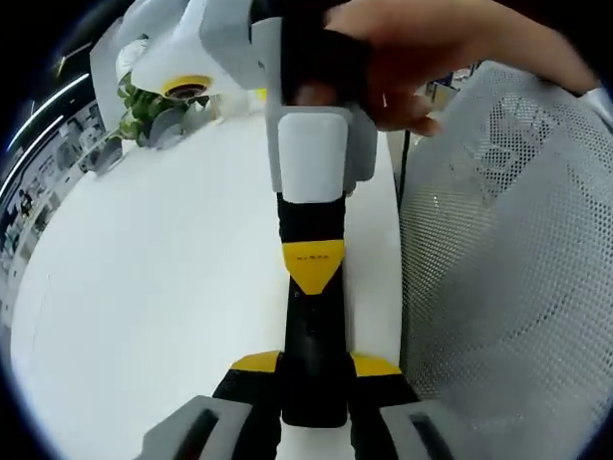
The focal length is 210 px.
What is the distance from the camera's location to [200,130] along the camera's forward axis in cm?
41.6

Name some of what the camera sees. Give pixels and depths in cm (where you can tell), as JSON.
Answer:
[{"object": "slim black bar", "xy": [314, 370], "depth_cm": 8.7}, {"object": "small green plant", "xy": [147, 107]}]

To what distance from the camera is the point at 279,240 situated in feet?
0.59

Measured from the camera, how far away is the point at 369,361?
0.08 m

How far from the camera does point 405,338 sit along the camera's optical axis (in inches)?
4.89

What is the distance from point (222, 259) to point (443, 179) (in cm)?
20.4

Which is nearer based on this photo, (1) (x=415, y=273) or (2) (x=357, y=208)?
(1) (x=415, y=273)

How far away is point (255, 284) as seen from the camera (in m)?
0.15

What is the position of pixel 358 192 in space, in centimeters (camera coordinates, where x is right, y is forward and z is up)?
(5.4, 21.6, 4.0)

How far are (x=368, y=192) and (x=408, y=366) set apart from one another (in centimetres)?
17.0

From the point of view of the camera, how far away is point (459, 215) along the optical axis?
0.13 metres

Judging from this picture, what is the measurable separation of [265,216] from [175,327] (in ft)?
0.43

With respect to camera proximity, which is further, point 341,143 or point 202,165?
point 202,165

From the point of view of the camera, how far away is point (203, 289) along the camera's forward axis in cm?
15.2

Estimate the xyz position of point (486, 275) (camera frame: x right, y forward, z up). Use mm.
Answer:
(107, 89, -25)

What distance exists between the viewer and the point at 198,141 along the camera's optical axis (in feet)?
1.20

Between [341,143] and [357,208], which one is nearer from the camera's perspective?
[341,143]

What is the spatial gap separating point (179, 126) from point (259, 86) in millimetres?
442
